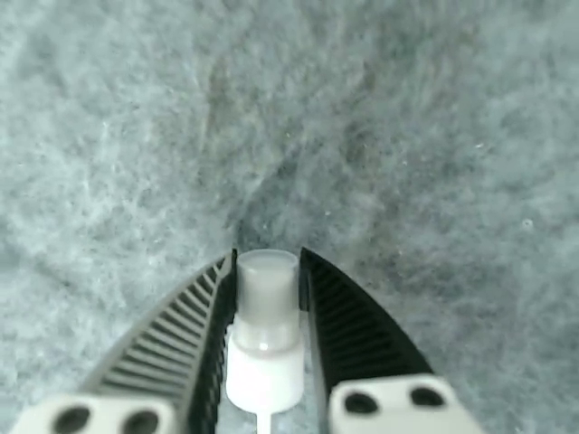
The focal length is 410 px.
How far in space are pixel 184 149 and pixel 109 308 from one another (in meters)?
0.065

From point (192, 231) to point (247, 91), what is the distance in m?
0.049

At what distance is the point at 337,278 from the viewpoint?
0.377ft

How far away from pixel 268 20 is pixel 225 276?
7.5cm

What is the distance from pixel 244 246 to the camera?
0.139 meters

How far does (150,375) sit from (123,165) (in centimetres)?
7.5

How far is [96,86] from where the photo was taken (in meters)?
0.129

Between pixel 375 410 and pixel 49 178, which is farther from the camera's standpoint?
pixel 49 178

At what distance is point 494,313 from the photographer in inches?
5.48

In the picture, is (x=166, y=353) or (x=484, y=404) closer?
(x=166, y=353)

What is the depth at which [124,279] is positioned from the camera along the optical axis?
145mm

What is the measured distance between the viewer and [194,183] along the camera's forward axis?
0.134 meters

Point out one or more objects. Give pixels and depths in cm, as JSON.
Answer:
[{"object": "grey carpet", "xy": [408, 136], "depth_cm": 12.4}]

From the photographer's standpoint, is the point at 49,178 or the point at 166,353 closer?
the point at 166,353

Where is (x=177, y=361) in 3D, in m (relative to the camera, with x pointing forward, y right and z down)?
(0.087, -0.022, 0.031)

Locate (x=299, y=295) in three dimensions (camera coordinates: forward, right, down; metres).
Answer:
(0.125, 0.005, 0.024)

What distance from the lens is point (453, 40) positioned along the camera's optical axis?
0.381ft

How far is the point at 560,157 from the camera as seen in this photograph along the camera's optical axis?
12.3 cm
